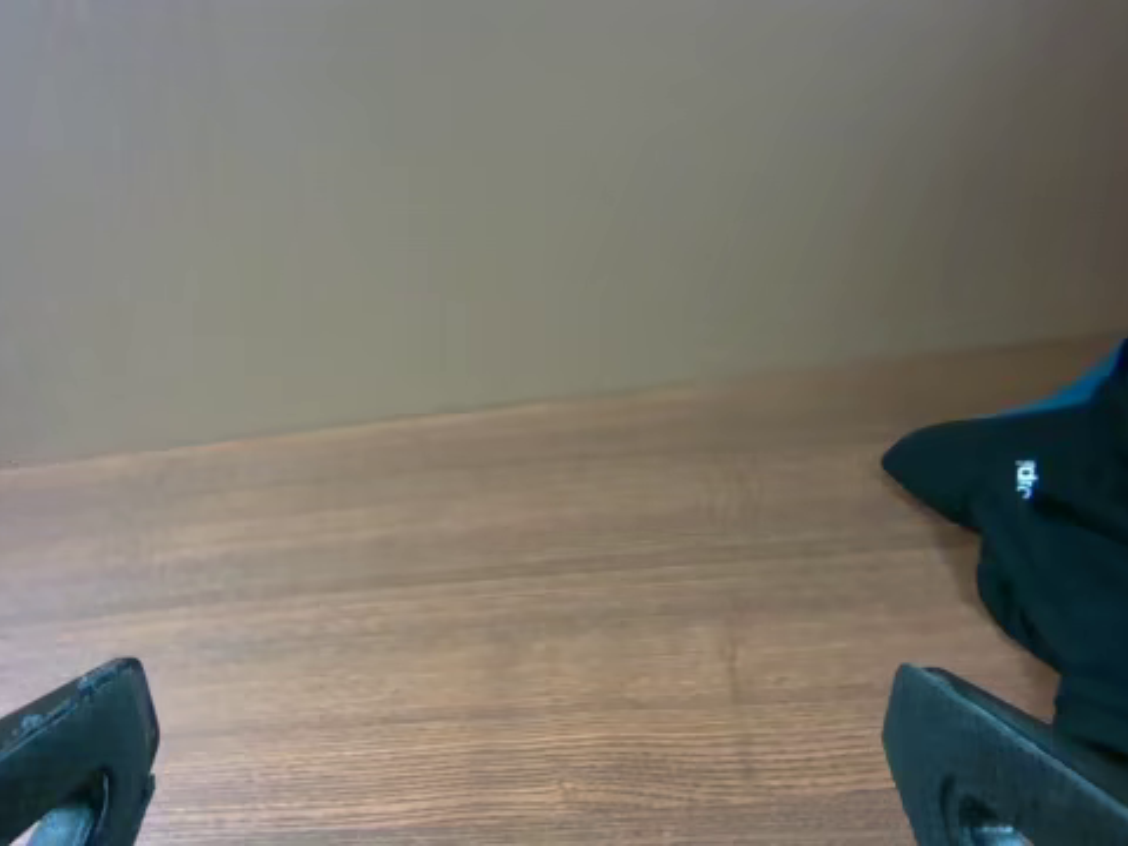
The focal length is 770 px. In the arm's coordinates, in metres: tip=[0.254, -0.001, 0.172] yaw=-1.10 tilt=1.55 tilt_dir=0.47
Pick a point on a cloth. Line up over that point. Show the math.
Cloth: pixel (1122, 485)
Going straight down, the gripper lands: below the image
Offset right in the image ≈ 0.268 m
Offset up in the image ≈ 0.254 m
Image right, in the arm's axes = (cos(yaw), sin(yaw)) = (cos(-1.10), sin(-1.10)) = (0.454, -0.891)
Image up, in the arm's axes = (-sin(yaw), cos(yaw)) = (0.891, 0.454)
Move = offset right * image right + offset up * image up = 0.268 * (0.454, -0.891) + 0.254 * (0.891, 0.454) = (0.348, -0.123) m
New position = tip + move = (0.254, -0.001) + (0.348, -0.123) = (0.602, -0.124) m
Length of the move = sqrt(0.348^2 + (-0.123)^2) = 0.369 m
Lined up before moving (within 0.02 m)? 0.369 >= 0.02, so no
